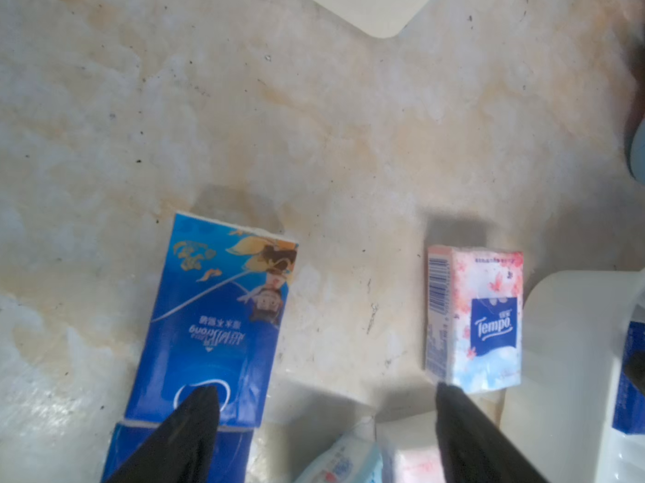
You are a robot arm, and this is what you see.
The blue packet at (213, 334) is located 2.1 inches from the end effector's fingertips.
